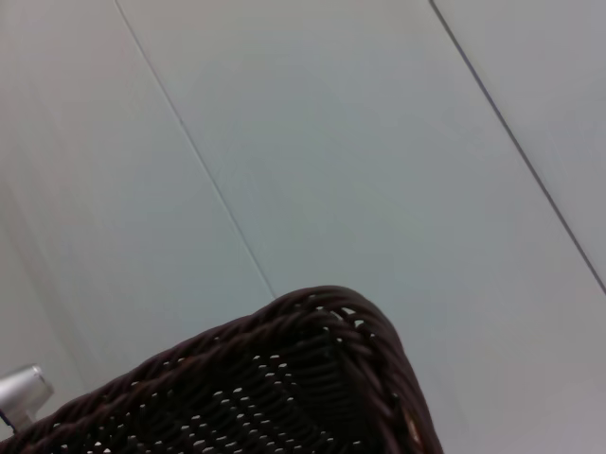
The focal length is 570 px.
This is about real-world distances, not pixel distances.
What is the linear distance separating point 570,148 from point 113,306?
25.59 inches

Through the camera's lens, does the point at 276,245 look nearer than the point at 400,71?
No

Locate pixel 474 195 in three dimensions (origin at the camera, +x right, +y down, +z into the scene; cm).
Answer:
(16.0, -3.2, 55.7)

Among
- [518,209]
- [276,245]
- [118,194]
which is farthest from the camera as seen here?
[118,194]

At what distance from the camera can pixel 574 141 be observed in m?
0.518

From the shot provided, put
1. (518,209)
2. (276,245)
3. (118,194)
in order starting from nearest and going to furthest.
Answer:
1. (518,209)
2. (276,245)
3. (118,194)

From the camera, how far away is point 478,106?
0.544 metres

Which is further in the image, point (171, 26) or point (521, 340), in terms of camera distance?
point (171, 26)

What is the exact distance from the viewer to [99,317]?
87.7cm

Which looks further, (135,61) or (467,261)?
(135,61)

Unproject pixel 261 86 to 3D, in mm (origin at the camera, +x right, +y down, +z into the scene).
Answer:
(-53, -159, 642)

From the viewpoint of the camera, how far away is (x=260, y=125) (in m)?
0.652

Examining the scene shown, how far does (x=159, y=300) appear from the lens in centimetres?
79.1

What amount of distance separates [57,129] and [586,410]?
2.569 feet

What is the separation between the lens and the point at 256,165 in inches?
26.18

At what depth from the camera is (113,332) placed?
2.833 ft

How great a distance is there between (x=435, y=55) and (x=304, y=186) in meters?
0.192

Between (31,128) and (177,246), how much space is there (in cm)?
34.5

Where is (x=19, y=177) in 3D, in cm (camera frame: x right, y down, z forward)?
(-47.2, -8.3, 94.2)

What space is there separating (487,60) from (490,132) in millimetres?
68

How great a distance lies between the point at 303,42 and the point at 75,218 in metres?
0.477

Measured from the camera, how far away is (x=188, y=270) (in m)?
0.752

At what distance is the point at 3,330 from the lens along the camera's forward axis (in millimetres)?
1035
